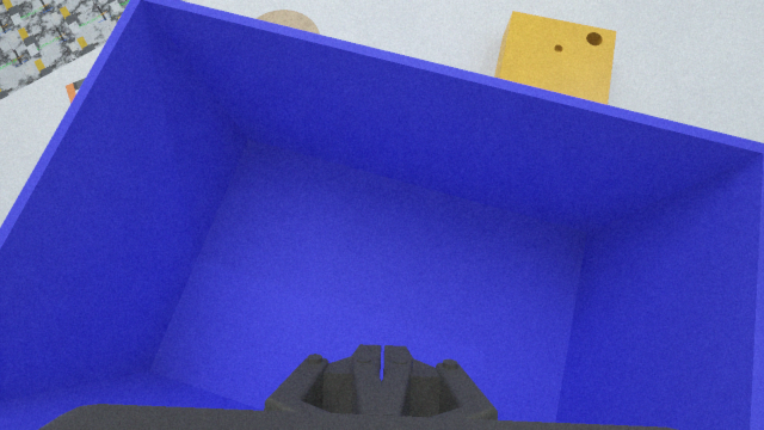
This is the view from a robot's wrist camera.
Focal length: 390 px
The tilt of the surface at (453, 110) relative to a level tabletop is 90 deg.
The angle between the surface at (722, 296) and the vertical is 0 deg.
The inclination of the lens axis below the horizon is 75 deg.
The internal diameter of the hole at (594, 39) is 1.6 centimeters.
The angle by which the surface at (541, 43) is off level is 0 deg.
